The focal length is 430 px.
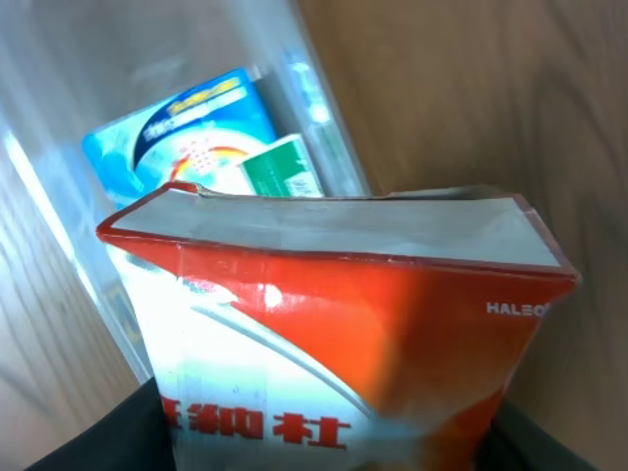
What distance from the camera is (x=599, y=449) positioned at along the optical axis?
0.378m

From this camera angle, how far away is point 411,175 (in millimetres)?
313

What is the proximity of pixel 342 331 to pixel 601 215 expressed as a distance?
1.238 ft

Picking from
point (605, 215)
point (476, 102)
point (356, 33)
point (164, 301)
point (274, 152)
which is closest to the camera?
point (164, 301)

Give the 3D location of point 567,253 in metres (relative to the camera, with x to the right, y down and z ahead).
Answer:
(0.210, 0.015, 0.347)

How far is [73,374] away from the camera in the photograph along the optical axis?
28.0cm

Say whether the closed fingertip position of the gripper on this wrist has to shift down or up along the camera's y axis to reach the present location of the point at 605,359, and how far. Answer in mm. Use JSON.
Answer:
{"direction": "down", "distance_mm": 75}

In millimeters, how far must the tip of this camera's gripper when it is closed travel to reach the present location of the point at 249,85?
201

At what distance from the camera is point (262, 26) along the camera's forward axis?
0.280 meters

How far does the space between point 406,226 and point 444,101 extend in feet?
0.907

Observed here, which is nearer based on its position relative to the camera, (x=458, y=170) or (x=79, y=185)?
(x=79, y=185)

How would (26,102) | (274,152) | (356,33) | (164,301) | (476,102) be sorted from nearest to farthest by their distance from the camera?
(164,301) → (274,152) → (26,102) → (356,33) → (476,102)

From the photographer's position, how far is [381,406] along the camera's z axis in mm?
62

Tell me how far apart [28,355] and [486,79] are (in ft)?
1.219

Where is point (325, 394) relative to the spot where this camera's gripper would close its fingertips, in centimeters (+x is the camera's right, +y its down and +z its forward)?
(0.1, -1.1, -3.2)

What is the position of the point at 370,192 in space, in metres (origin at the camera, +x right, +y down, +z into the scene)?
(0.041, -0.031, 0.308)

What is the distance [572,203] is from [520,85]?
106 mm

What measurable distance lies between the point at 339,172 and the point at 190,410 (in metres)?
0.249

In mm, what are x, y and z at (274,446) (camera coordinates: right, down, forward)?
(-6, 33, 67)

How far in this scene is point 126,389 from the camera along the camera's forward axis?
287 mm

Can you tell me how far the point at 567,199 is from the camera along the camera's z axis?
34.2cm

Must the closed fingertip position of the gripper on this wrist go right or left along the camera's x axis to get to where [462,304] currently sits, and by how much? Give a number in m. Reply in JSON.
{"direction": "right", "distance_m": 0.019}

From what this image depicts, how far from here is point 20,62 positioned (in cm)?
25.5

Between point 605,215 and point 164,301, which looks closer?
point 164,301

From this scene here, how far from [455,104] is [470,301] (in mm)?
292

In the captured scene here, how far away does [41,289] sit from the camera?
0.886ft

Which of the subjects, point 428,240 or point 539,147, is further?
point 539,147
